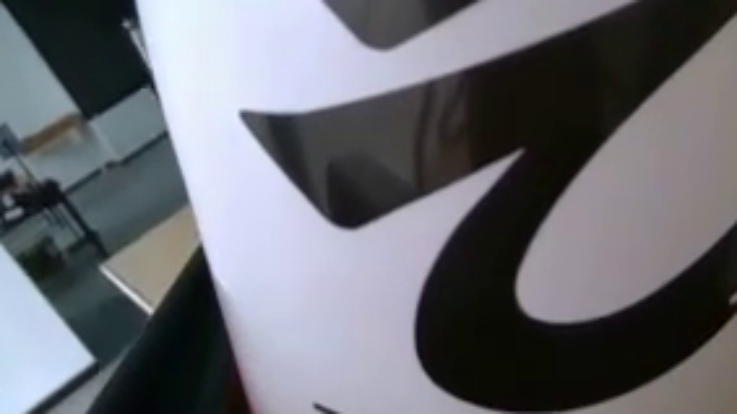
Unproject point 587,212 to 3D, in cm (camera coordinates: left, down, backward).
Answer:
(-1.7, 0.0, -6.2)

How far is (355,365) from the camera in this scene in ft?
0.241

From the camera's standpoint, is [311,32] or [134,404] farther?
[134,404]

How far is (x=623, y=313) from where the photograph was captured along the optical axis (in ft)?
0.217

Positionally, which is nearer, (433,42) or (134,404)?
(433,42)

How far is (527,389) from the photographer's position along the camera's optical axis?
70mm

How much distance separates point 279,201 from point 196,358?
0.032 m

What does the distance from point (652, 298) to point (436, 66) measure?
26 millimetres

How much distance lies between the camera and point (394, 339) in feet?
0.231

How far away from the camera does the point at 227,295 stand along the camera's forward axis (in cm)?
8.2

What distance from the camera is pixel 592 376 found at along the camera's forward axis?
0.069 metres

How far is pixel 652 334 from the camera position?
0.221ft

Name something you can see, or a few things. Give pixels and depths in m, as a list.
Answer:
- bottle (537, 196): 0.062 m

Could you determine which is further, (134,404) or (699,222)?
(134,404)

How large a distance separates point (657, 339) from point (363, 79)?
0.105ft

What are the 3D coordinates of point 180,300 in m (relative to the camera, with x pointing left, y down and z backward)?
(0.021, 0.011, -0.100)

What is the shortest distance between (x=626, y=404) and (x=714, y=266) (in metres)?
0.014

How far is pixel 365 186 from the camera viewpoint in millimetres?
65
